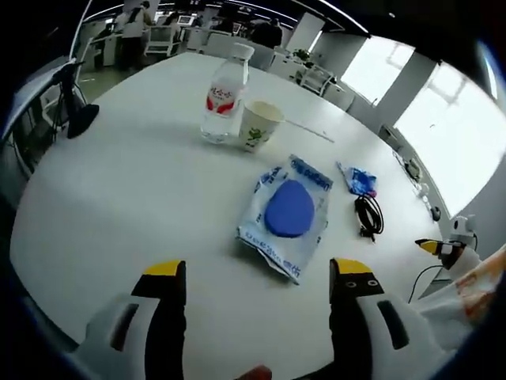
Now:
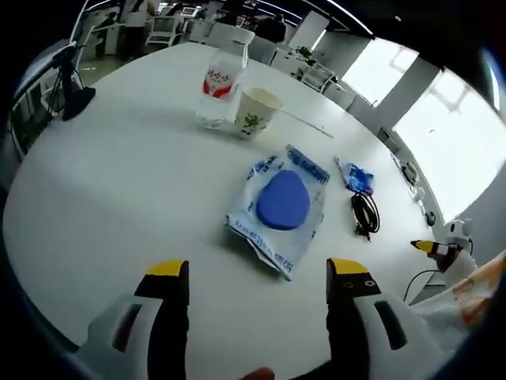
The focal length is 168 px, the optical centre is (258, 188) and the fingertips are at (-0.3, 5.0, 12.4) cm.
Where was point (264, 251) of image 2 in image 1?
[274, 259]
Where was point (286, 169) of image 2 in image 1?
[290, 179]
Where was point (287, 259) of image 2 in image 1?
[295, 264]
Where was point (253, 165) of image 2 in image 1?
[259, 178]
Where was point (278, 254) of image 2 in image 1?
[286, 261]
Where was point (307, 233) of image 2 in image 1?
[313, 239]
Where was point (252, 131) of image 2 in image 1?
[256, 144]
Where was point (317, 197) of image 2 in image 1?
[321, 204]
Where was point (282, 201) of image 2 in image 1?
[288, 210]
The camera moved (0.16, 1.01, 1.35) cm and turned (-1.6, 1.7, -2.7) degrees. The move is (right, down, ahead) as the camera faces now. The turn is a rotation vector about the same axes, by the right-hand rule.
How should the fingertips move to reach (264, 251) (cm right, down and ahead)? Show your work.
Match in image 1: (274, 259)
Lens distortion: small
Without the rotation = (274, 259) rotated by (1.6, -1.7, 2.7) degrees = (266, 254)
Shift in y = 254 - 251 = 3 px, too small to triangulate
Depth by eye ~ 17.2 cm
Right of the camera ~ 0.7 cm
Down from the camera ~ 6.8 cm
From the fingertips = (right, down, depth) - fingertips = (0.7, 6.8, 17.2) - (-0.3, 5.0, 12.4) = (1.0, 1.8, 4.8) cm
Between the fingers? no
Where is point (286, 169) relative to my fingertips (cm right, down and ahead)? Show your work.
Match in image 1: (290, 179)
Lens distortion: small
Without the rotation = (290, 179) rotated by (1.6, -1.7, 2.7) degrees = (285, 176)
Shift in y = 176 - 169 = 7 px, too small to triangulate
Depth by eye ~ 27.4 cm
Right of the camera = (x - centre x) * depth / focal length = (286 - 258) * 27.4 / 168 = 4.6 cm
Down from the camera = (y - centre y) * depth / focal length = (169 - 188) * 27.4 / 168 = -3.1 cm
From the fingertips = (right, down, depth) - fingertips = (4.6, -3.1, 27.4) - (-0.3, 5.0, 12.4) = (4.9, -8.1, 15.0) cm
Between the fingers? no
